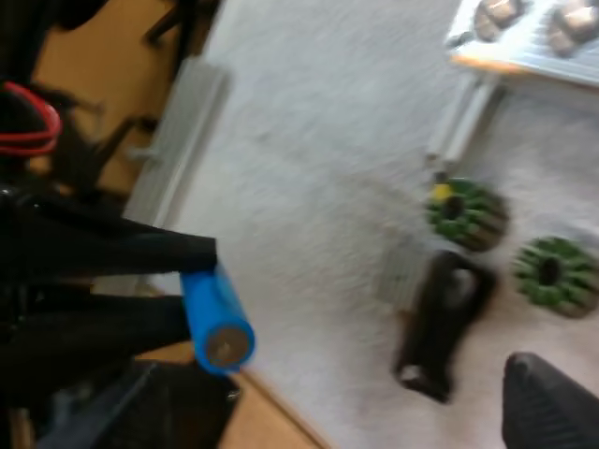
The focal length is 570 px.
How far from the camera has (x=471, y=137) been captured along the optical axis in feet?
1.250

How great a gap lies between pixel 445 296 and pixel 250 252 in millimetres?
217

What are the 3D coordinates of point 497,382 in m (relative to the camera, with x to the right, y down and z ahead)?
(0.115, 0.090, 0.346)

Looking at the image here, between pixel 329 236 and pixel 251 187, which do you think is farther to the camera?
pixel 251 187

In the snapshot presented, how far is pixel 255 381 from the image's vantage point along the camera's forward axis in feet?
1.598

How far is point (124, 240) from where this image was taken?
7.60 inches

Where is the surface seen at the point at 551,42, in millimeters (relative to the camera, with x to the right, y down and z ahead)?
(135, -106, 317)

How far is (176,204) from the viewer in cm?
63.0

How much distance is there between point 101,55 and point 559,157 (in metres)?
1.836

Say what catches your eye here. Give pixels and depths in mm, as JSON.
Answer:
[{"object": "held cylinder", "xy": [215, 324], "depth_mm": 164}]

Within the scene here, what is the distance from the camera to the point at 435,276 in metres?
0.360

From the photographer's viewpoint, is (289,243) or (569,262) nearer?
(569,262)

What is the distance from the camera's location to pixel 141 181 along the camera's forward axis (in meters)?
0.670

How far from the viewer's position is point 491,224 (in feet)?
1.149

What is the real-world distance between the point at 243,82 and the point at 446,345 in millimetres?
361

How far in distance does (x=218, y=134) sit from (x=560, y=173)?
36.1 centimetres

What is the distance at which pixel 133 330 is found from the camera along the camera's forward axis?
0.200 m
